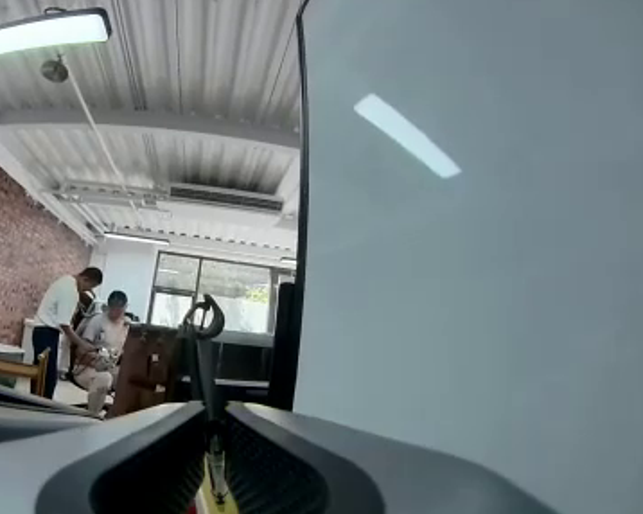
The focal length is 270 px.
Operator: If you measured from the camera, would the point at column 388, row 96 or the point at column 184, row 62 be closer?
Robot: point at column 388, row 96
Operator: The point at column 140, row 209 is how far from the camera? I need it in metres. Just the number.
Robot: 3.16
Operator: How far does the point at column 279, row 248 lie from the point of view of this shot? I need it in metres. Just the number.
Robot: 4.52
Operator: Is the distance from the camera to the point at column 390, row 232 smaller than the distance from the camera to the point at column 363, row 150?
Robot: Yes.
Operator: Find the distance between the point at column 2, row 150 and the camera. I need it in metres. Just the number.
Robot: 1.46
Operator: The point at column 363, row 150 is how far from the point at column 2, row 150? I need it in metres. Just the number.
Robot: 3.62
Operator: Find the real distance, not the image one, between the point at column 184, row 62 and the point at column 279, row 248. I need it in metres. Just the number.
Robot: 3.22
Operator: How far are the point at column 388, row 96 and the point at column 390, row 232 from each other? I need it in metres. Just the number.
Robot: 0.13
